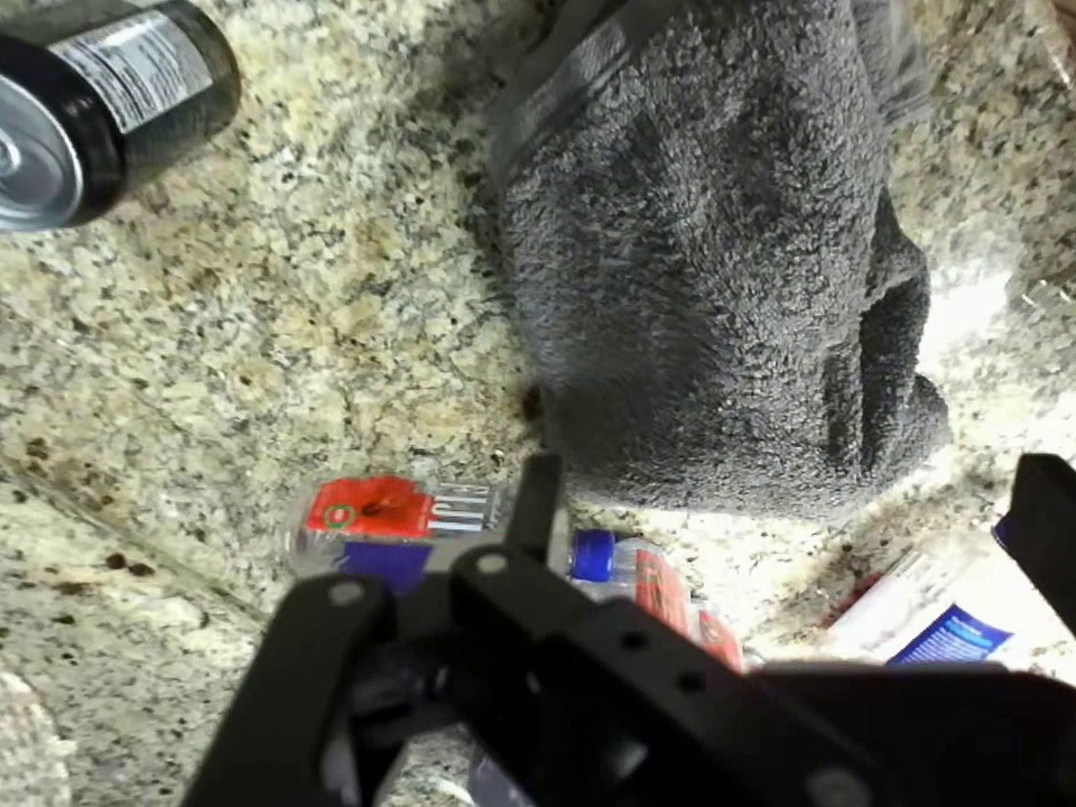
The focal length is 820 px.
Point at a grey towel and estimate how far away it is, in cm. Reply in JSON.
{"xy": [721, 272], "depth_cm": 31.6}
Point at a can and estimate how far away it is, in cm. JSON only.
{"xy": [74, 93], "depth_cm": 25.9}
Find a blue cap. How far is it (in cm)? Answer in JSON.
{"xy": [592, 547], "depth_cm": 47.5}
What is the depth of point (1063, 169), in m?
0.39
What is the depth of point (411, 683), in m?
0.11
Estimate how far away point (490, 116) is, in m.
0.37
